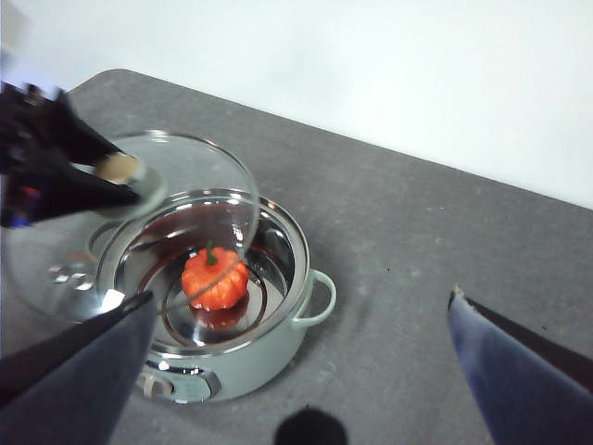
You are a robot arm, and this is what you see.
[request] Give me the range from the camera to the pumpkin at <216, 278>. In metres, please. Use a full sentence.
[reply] In camera coordinates, the pumpkin at <216, 278> has a depth of 0.484 m.
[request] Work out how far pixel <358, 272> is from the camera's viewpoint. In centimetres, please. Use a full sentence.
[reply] Measured from the camera, pixel <358, 272> is 64.5 cm away.
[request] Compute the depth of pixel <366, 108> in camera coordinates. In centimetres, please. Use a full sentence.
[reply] Along the camera's viewing axis, pixel <366, 108> is 82.0 cm out.
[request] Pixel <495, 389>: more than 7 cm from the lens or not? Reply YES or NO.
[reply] YES
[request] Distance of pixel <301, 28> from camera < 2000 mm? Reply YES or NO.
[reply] YES
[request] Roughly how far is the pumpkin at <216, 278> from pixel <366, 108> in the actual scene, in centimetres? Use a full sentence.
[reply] The actual distance between the pumpkin at <216, 278> and pixel <366, 108> is close to 49.6 cm.
